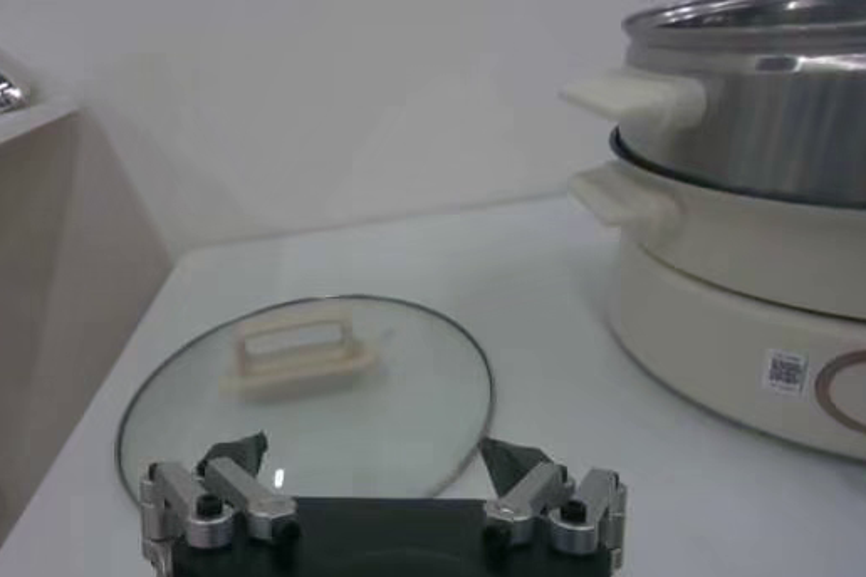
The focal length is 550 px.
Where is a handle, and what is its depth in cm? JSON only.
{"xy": [652, 99], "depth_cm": 27.4}
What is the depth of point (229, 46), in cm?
60.5
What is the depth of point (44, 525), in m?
0.35
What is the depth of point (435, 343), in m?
0.45
